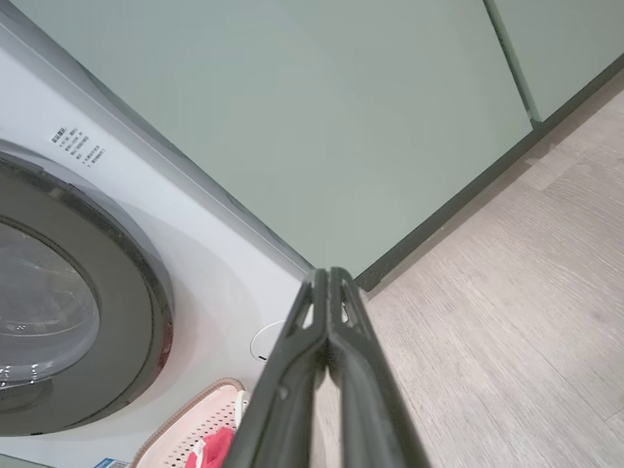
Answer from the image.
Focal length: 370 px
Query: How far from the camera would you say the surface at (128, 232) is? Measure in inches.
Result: 18.0
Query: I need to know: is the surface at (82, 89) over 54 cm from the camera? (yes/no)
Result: No.
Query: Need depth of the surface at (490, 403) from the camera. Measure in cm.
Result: 46.1
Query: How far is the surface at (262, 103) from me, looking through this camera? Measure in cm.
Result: 46.5
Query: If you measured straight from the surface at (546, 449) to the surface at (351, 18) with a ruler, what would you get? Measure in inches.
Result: 21.8
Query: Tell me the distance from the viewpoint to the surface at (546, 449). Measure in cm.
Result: 39.0
